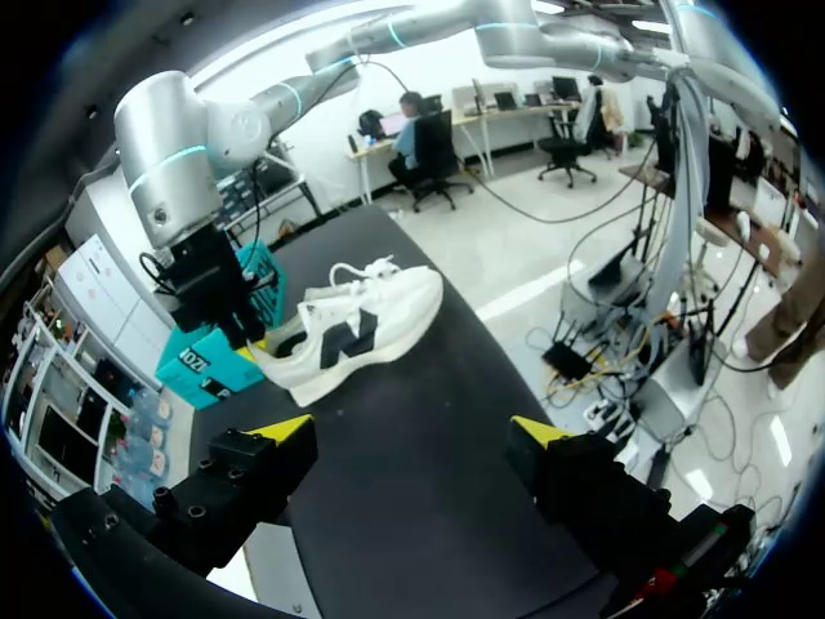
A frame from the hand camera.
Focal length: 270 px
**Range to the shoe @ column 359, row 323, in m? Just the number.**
0.344

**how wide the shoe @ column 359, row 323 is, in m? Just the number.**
0.135

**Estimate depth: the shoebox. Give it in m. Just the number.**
0.427

